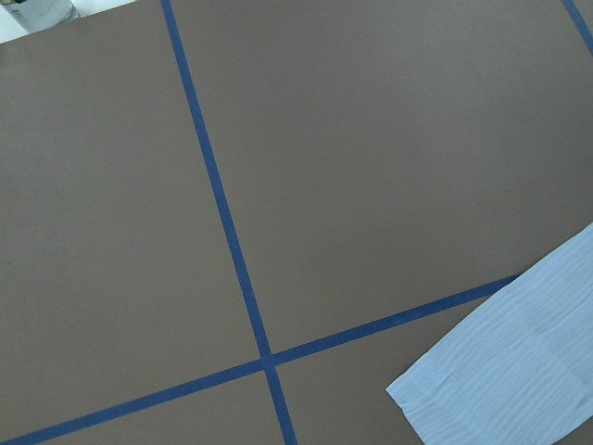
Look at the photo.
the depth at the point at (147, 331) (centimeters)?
38.6 centimeters
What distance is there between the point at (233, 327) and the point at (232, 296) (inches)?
1.1 inches
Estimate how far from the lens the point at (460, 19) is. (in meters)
0.443 meters
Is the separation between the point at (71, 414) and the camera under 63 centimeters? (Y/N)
Y
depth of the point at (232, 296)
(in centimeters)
39.0 centimeters
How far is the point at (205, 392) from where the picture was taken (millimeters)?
373 millimeters
